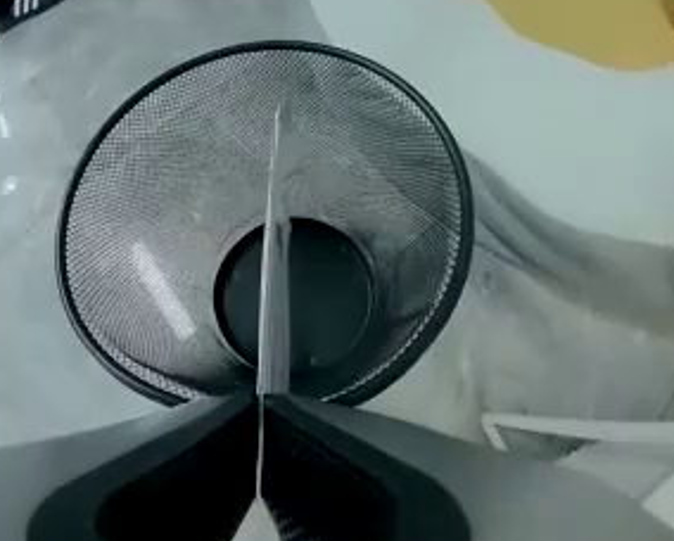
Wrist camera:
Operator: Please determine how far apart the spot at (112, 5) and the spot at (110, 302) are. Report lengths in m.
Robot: My estimate is 0.878 metres.
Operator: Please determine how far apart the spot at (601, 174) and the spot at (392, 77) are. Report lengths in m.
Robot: My estimate is 0.227 metres.
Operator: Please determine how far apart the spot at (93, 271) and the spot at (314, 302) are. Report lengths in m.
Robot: My estimate is 0.270 metres.
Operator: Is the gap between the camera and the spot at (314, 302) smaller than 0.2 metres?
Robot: No
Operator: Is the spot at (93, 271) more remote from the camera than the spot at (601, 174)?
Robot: No
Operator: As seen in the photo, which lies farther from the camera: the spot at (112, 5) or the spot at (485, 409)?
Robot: It's the spot at (112, 5).
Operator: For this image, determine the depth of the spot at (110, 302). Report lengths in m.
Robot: The spot at (110, 302) sits about 0.191 metres away.
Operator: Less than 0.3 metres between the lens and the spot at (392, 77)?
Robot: Yes
